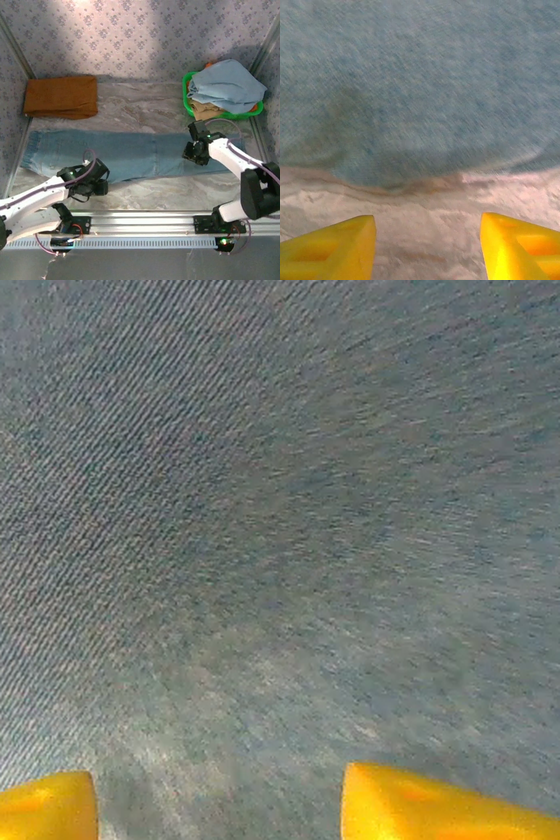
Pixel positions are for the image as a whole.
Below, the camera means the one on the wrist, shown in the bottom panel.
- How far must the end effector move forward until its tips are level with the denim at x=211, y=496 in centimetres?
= 4.8
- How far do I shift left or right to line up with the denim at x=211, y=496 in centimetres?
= left: 0.1
